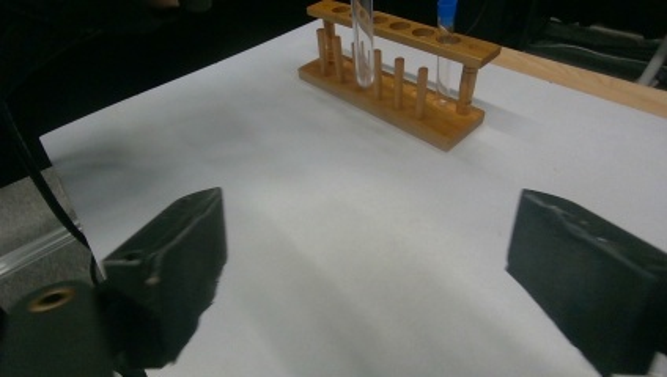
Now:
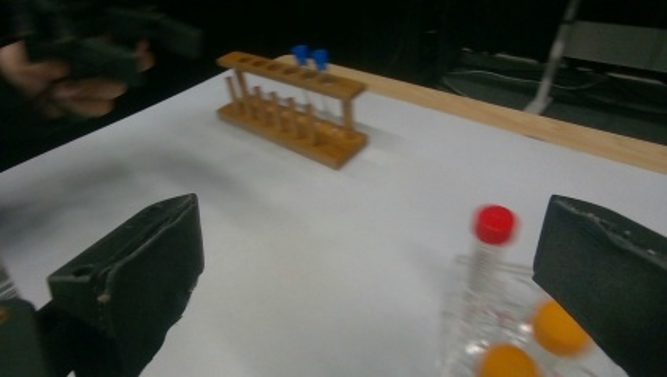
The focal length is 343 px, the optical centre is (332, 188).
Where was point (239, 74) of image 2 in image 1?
[329, 27]
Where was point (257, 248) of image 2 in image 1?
[354, 240]
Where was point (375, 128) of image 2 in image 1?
[489, 103]
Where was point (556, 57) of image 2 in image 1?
out of view
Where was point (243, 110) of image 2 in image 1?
[331, 70]
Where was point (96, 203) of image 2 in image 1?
[169, 163]
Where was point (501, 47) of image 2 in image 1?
[597, 18]
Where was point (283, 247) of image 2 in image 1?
[387, 242]
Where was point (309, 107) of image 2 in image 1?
[422, 71]
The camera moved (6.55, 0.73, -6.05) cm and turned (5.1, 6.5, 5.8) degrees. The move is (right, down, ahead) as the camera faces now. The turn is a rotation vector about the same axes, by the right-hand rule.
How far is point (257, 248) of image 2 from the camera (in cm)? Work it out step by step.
In image 1: (354, 240)
Lens distortion: small
With the camera's turn undone = (354, 240) rotated by (-5.1, -6.5, -5.8) degrees = (322, 271)
Parallax in x = 322 - 257 = 65 px
Pixels from centre = 322 - 332 = -10 px
Depth = (focal length * move right - pixels from centre * move ahead) / parallax = (343 * 6.55 - (-10) * (-6.05)) / 65 = (2246.65 - 60.5) / 65 = 2186.15 / 65 = 33.6 cm
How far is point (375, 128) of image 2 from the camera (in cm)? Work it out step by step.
In image 1: (489, 103)
Lens distortion: small
With the camera's turn undone = (489, 103) rotated by (-5.1, -6.5, -5.8) degrees = (434, 125)
Parallax in x = 434 - 375 = 59 px
Pixels from centre = 434 - 332 = 102 px
Depth = (focal length * move right - pixels from centre * move ahead) / parallax = (343 * 6.55 - 102 * (-6.05)) / 59 = (2246.65 - (-617.1)) / 59 = 2863.75 / 59 = 48.5 cm
